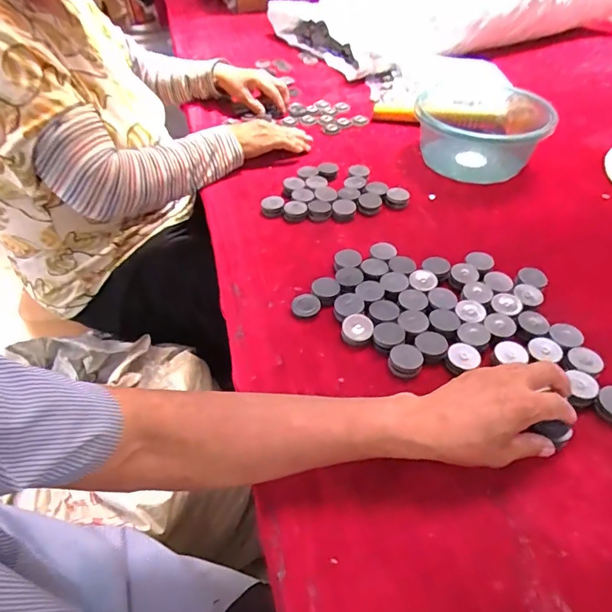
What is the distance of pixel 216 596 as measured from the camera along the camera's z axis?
1.474ft

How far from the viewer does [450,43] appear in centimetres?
102.8

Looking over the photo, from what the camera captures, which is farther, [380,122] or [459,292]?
[380,122]

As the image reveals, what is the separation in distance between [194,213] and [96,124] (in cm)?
27.5

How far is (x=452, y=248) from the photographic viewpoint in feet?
2.045

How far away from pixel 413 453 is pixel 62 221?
63.3cm

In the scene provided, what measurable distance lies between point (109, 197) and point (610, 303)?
640 mm

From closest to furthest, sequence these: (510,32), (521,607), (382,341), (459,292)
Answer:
(521,607) → (382,341) → (459,292) → (510,32)

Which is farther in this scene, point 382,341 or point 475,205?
point 475,205

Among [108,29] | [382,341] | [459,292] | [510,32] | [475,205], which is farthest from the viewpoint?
[510,32]

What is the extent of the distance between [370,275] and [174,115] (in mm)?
652

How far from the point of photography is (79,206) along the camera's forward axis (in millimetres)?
640

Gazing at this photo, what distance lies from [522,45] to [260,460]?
1241mm

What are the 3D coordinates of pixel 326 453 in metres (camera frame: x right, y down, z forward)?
(0.016, 0.118, 0.376)

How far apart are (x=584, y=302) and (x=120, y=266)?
678 millimetres

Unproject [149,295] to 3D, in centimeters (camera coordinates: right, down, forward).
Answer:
(-28.5, -1.9, 85.7)

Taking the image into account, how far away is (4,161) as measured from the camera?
583 mm

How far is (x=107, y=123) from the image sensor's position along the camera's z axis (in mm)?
667

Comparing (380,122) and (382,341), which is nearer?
(382,341)

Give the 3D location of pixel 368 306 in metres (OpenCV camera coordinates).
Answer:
(0.072, 0.001, 0.533)

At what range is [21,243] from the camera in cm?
75.0

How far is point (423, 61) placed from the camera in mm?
980

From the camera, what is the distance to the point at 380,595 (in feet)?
1.128
